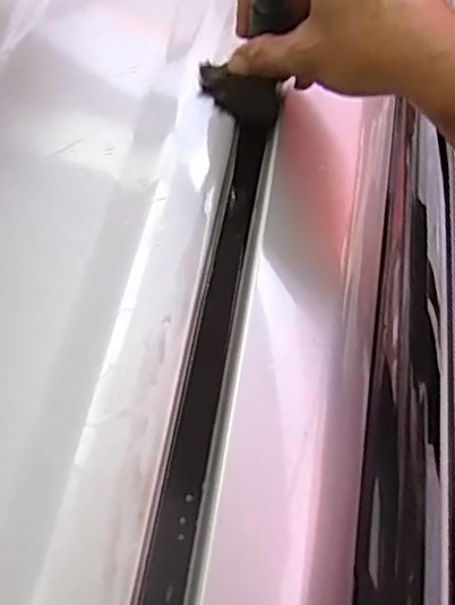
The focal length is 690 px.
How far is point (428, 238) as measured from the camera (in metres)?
0.80

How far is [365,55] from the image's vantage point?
338 millimetres

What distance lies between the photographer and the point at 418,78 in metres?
0.33

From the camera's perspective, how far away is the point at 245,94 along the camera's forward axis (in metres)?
0.42

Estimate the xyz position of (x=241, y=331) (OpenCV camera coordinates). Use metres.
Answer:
(0.007, 0.014, 0.335)

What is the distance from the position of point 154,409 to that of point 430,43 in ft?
0.69

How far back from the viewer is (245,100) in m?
0.42

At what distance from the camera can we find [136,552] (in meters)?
0.28

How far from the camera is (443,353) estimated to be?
2.645 feet

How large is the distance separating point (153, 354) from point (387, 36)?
18.7 centimetres

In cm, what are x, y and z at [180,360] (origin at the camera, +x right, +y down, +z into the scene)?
(-2.2, 2.7, 32.6)

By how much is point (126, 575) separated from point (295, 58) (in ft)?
0.86

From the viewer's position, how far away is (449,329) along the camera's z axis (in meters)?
0.85

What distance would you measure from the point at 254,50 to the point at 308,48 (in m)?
0.05

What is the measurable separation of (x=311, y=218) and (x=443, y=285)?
48.0cm

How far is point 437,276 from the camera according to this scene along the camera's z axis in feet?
2.72

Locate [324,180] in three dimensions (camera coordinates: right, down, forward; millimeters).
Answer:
(58, -74, 417)

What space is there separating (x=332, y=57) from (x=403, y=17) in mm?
38
